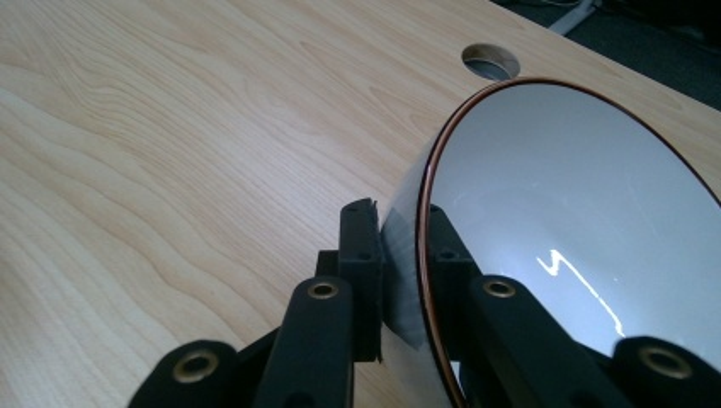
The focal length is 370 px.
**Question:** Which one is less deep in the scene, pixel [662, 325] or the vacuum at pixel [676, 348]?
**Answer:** no vacuum in this image

**Question:** Give the pixel coordinates of the white bowl.
**Answer:** [563, 230]

**Question:** camera to pixel [67, 294] distance pls
In inches, please. Just the number.
**Answer:** 7.0

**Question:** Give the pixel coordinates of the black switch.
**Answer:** not in the image

**Question:** Which is the far one, pixel [645, 294] or pixel [101, 22]?
**Answer:** pixel [101, 22]

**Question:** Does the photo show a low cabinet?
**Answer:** no

